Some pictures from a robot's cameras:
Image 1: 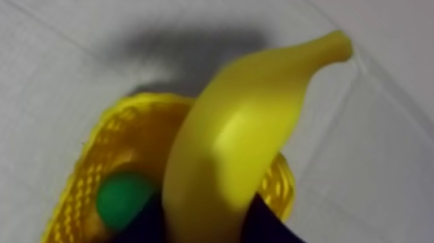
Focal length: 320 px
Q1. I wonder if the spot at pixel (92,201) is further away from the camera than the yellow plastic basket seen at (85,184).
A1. yes

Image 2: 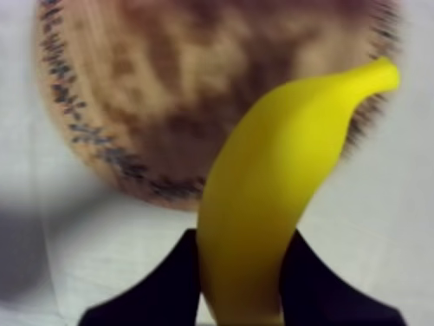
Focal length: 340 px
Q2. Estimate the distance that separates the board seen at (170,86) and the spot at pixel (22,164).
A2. 15.4 centimetres

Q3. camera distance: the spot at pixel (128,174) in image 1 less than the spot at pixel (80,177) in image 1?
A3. no

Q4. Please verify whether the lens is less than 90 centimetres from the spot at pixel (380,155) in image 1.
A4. yes

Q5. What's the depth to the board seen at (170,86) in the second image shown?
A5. 25.5 centimetres

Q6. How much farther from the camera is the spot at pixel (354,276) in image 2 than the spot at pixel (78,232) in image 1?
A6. 5.8 centimetres

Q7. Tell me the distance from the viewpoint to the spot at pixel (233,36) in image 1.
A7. 34.1 centimetres

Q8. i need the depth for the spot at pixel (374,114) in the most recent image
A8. 25.5 centimetres

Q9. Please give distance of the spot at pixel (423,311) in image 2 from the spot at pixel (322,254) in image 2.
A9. 19.0 centimetres

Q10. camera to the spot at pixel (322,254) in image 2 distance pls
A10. 30.5 centimetres

